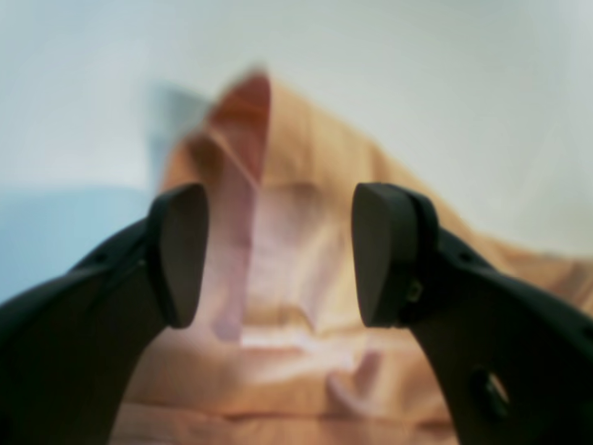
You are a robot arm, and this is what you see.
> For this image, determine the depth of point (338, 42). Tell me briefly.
It's roughly 18.4cm from the lens.
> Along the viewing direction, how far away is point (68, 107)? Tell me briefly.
Estimated at 13.8cm.
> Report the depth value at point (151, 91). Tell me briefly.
I'd estimate 14.9cm.
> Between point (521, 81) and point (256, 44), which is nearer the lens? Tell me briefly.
Closer: point (256, 44)
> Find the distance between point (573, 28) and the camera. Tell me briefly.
I'd estimate 24.9cm.
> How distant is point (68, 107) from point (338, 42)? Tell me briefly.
13.6cm or so.
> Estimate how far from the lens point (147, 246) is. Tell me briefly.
About 8.1cm.
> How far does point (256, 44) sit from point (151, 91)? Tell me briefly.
Best guess: 5.8cm.
